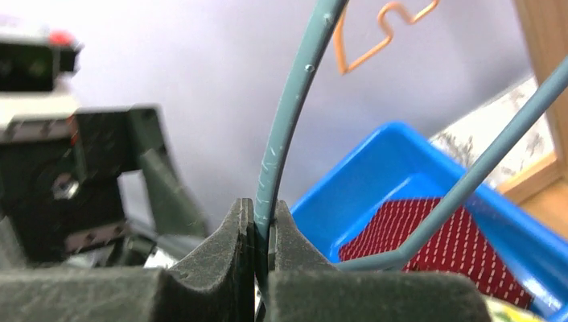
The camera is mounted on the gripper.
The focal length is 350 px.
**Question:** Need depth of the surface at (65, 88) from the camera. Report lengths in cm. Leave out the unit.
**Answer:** 24.7

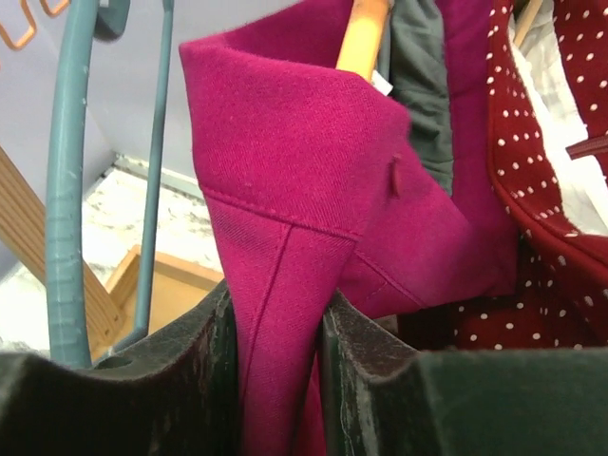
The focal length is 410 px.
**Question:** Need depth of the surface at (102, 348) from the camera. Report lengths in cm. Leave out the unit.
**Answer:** 56.1

